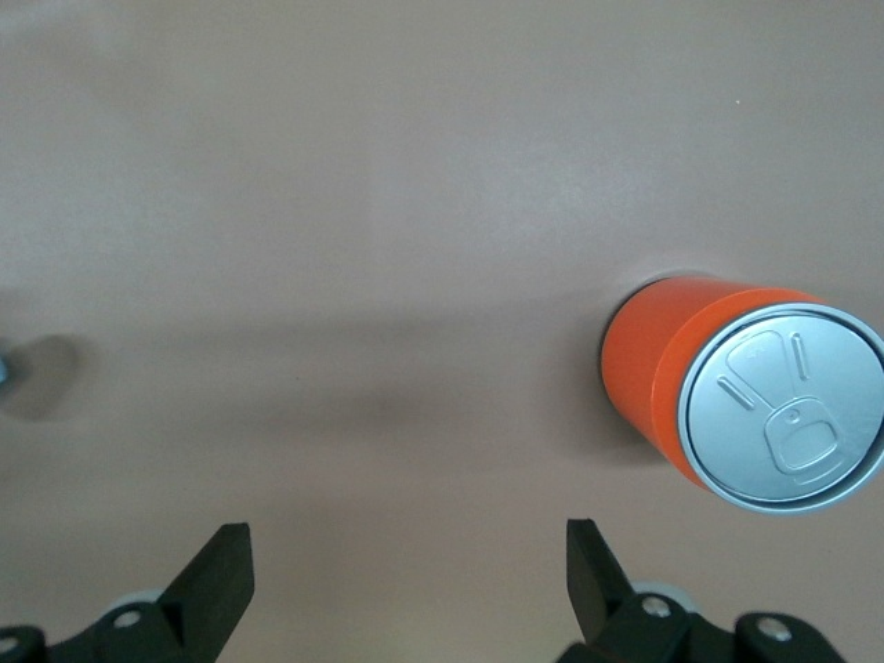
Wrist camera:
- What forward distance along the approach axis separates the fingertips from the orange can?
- The orange can is 23.4 cm ahead.
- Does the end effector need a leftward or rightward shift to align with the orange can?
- It's right for the orange can.
